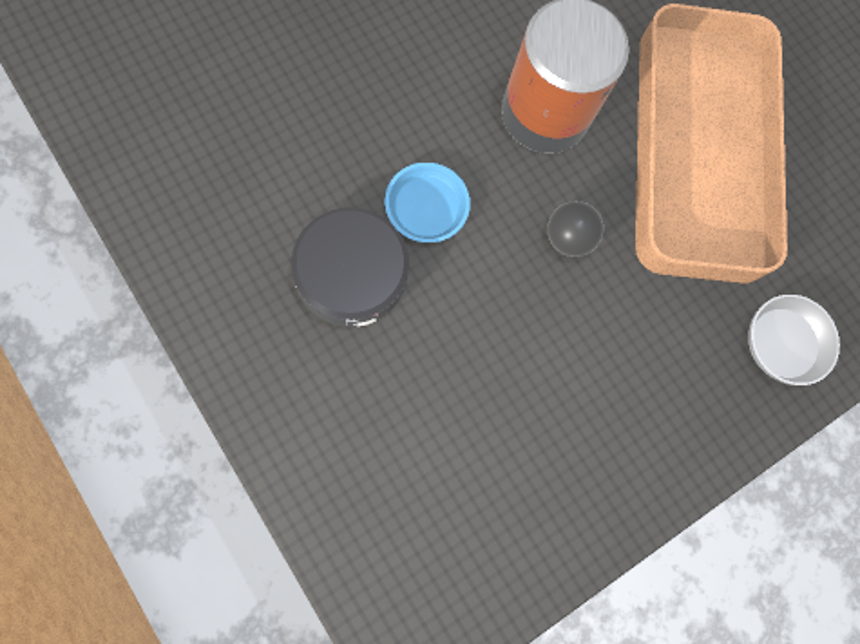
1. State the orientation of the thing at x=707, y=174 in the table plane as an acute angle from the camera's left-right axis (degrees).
approx. 85 deg
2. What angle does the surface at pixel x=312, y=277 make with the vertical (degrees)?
approx. 89 deg
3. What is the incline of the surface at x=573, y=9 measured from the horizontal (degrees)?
approx. 2 deg
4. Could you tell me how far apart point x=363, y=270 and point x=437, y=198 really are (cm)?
approx. 9.5 cm
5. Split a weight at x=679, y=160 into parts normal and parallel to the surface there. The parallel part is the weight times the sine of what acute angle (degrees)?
approx. 0 deg
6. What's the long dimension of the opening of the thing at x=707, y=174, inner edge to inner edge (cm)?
approx. 21.9 cm
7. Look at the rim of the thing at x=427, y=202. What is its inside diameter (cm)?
approx. 6.0 cm
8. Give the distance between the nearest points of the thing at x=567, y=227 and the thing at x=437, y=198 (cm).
approx. 6.2 cm
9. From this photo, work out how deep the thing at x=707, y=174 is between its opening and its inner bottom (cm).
approx. 2.9 cm
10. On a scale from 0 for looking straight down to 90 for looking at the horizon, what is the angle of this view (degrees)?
approx. 13 deg
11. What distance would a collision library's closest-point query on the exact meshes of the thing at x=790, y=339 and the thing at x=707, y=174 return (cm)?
approx. 1.9 cm
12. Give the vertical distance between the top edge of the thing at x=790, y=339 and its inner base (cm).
approx. 1.7 cm
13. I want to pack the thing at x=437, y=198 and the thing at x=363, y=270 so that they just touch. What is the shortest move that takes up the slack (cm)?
approx. 0.4 cm
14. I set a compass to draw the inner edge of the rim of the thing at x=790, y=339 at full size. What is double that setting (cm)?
approx. 6.8 cm
